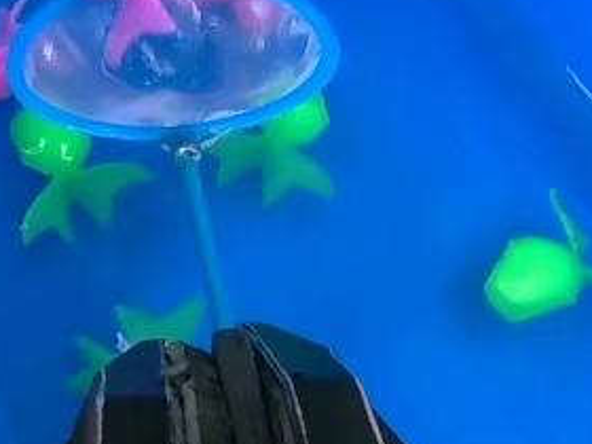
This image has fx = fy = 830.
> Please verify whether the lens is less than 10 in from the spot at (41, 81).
Yep
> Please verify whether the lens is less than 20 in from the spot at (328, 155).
Yep
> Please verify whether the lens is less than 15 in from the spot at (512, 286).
Yep
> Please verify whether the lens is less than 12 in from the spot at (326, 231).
Yep
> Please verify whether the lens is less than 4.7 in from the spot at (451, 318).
Nope
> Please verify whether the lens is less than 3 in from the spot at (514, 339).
Nope
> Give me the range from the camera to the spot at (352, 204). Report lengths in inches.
8.1 in
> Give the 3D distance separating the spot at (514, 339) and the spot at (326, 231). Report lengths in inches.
1.9 in
